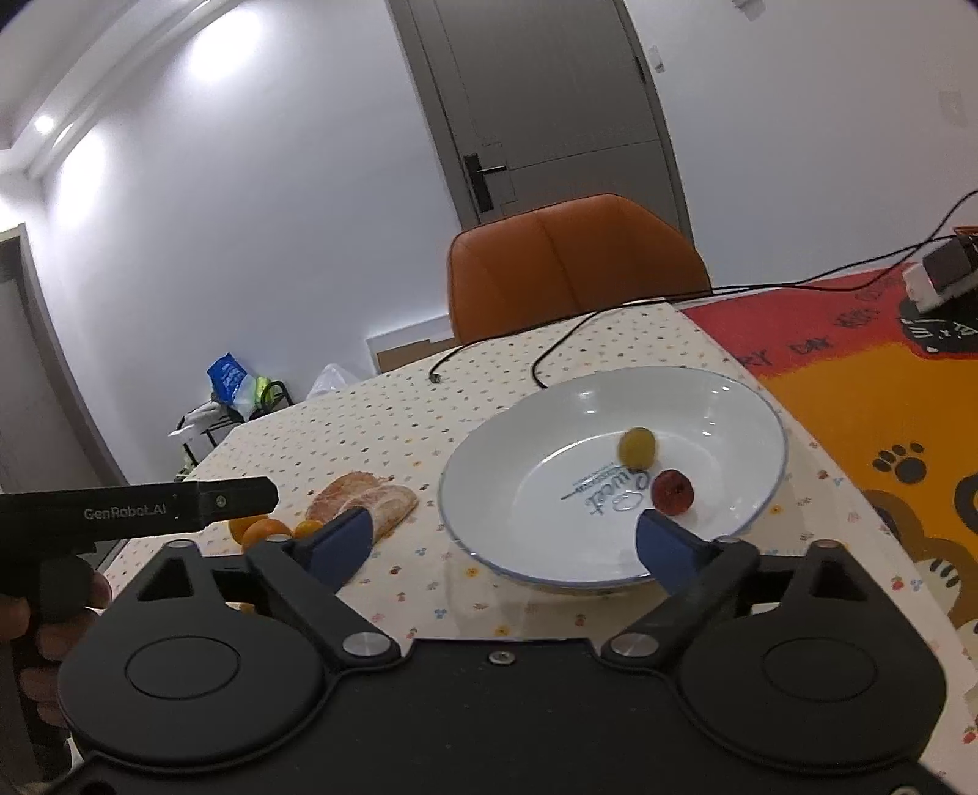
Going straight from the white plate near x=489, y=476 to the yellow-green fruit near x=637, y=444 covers 9.9cm.
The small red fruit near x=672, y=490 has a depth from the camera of 23.2cm.
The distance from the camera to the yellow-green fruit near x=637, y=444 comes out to 27.9cm.
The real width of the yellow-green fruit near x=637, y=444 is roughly 2.5cm.
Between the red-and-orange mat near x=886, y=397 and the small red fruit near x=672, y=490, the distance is 21.6cm.
